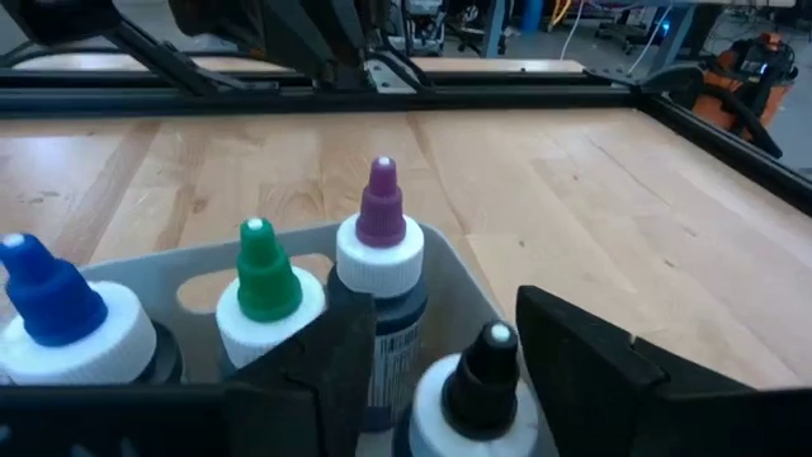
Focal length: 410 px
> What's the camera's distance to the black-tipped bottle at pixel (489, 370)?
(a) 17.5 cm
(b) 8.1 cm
b
